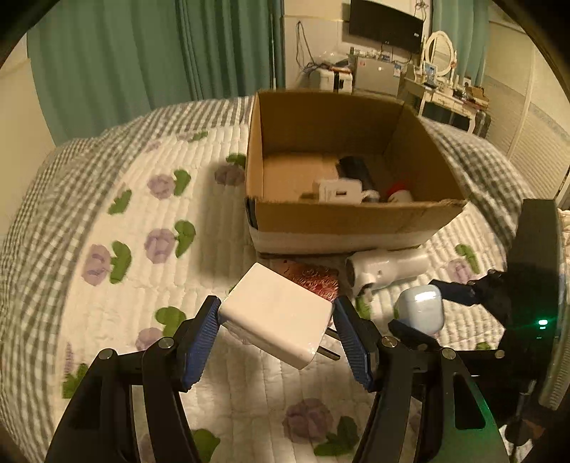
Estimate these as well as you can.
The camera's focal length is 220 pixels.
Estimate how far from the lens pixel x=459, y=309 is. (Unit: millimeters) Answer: ~187 millimeters
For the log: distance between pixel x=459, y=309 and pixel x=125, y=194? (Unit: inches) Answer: ~18.0 inches
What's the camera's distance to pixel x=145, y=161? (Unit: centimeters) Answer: ~29.5 centimeters
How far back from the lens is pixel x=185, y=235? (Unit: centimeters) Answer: ~24.2 centimeters
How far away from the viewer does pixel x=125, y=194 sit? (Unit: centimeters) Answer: ~24.2 centimeters
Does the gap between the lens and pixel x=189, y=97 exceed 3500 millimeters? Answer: No
